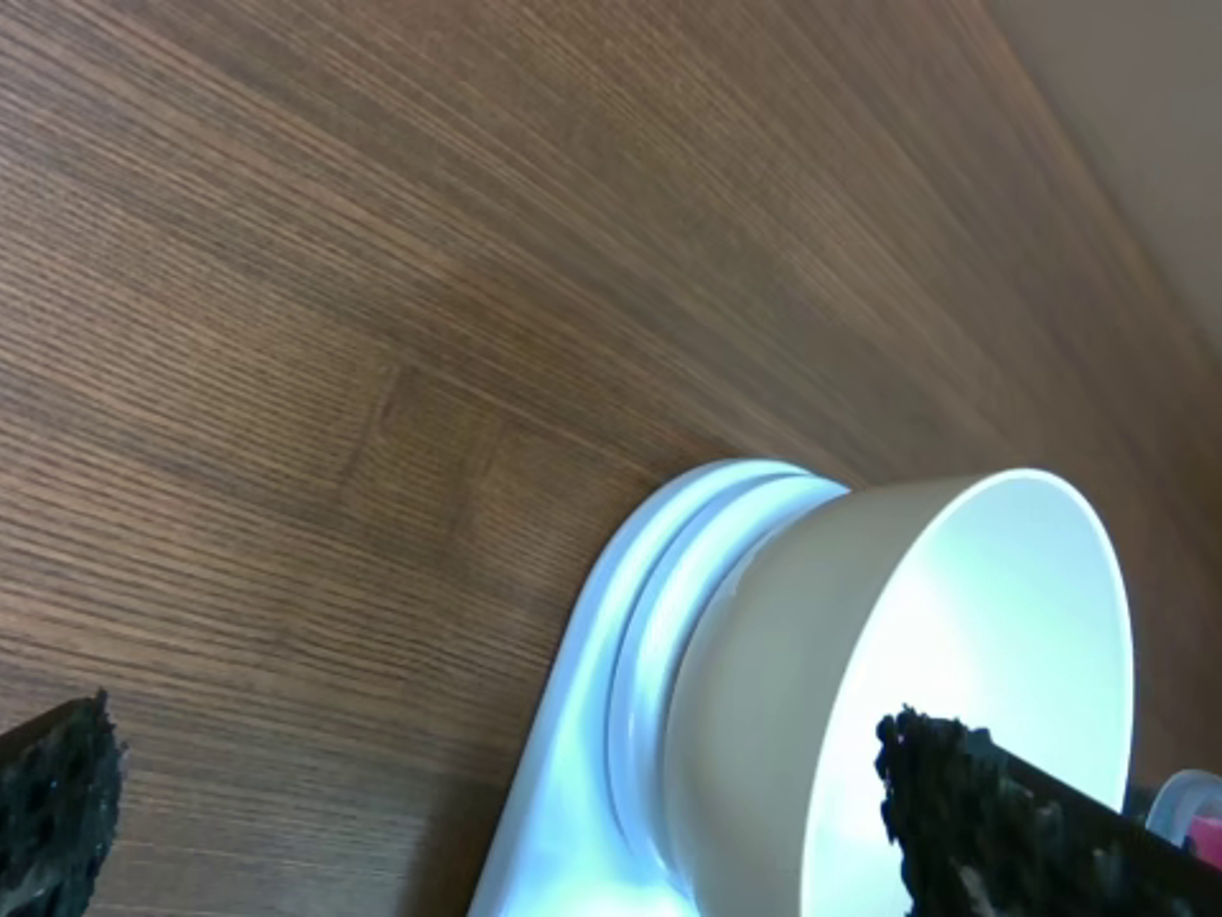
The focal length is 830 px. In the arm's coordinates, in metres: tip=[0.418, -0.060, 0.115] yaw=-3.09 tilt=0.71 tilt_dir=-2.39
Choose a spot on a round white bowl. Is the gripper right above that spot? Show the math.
Round white bowl: pixel (930, 599)
Spot straight below the gripper: (230, 586)
Gap right in the image ≈ 0.218 m
Gap up in the image ≈ -0.015 m
Image right, in the arm's axes = (cos(yaw), sin(yaw)) = (cos(-3.09), sin(-3.09)) = (-0.999, -0.052)
Image up, in the arm's axes = (-sin(yaw), cos(yaw)) = (0.052, -0.999)
Move = gap right × image right + gap up × image up = 0.218 × (-0.999, -0.052) + (-0.015) × (0.052, -0.999) = (-0.219, 0.004) m
New position = tip + move = (0.418, -0.060) + (-0.219, 0.004) = (0.199, -0.056) m
Distance to move = √((-0.219)² + 0.004²) = 0.219 m
Lined up (within 0.02 m)? 0.219 ≥ 0.02, so no
